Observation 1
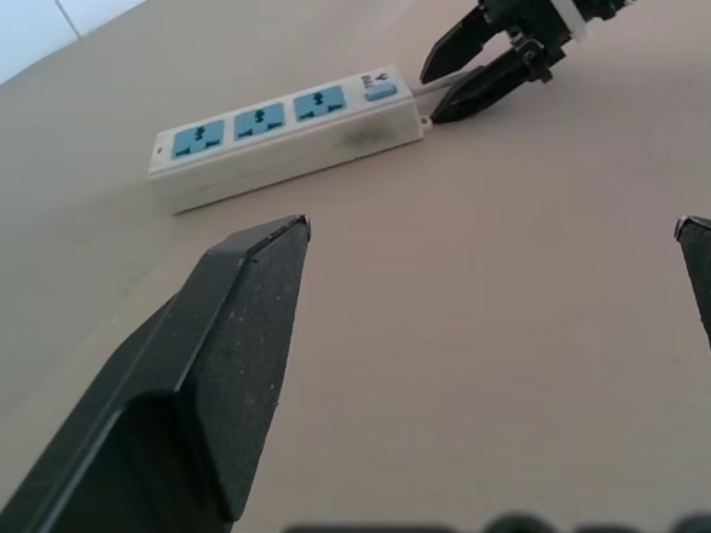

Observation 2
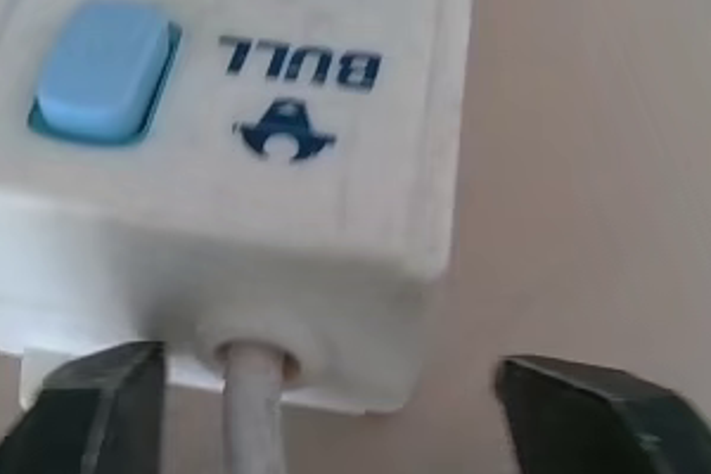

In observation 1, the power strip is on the left.
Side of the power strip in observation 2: left.
